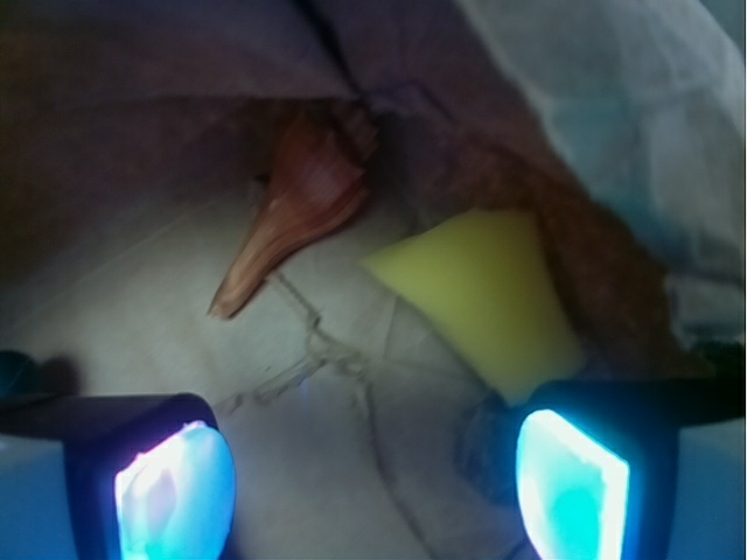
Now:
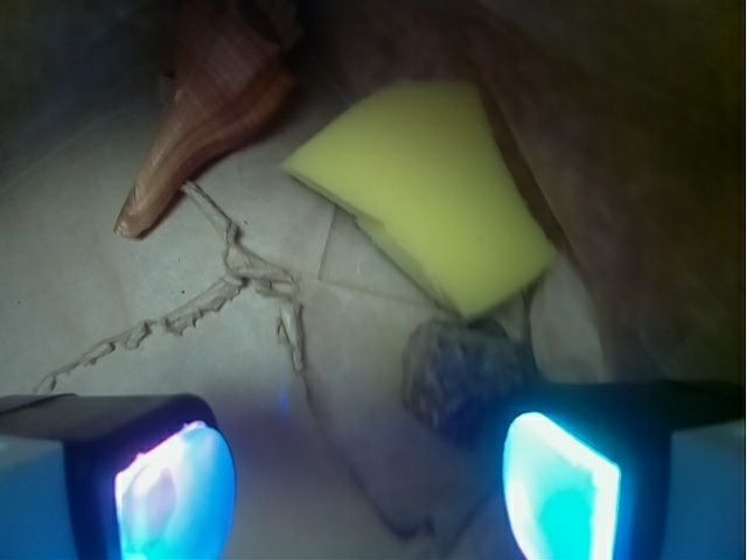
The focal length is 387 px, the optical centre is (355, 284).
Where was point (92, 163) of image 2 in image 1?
[186, 251]
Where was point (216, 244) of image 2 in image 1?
[296, 326]
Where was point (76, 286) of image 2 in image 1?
[174, 361]
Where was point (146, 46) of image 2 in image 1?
[232, 144]
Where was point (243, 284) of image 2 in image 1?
[321, 364]
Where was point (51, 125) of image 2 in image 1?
[146, 213]
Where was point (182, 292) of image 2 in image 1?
[268, 368]
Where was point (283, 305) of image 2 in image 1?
[356, 384]
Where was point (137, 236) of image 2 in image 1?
[227, 318]
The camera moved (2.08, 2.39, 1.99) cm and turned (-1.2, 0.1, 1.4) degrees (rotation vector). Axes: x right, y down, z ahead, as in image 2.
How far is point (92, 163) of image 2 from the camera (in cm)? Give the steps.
In image 1: (186, 251)
Lens distortion: too large to triangulate
Depth ≈ 11.2 cm
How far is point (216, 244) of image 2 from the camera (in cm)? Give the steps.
In image 1: (296, 326)
Lens distortion: small
With the camera's turn undone = (296, 326) rotated by (1.2, -0.1, -1.4) degrees = (296, 319)
Disparity in x = 296 - 216 = 80 px
Pixels from centre = 296 - 355 = -59 px
Depth = (focal length * move right - pixels from centre * move ahead) / disparity = (387 * 2.08 - (-59) * 1.99) / 80 = (804.96 - (-117.41)) / 80 = 922.37 / 80 = 11.5 cm
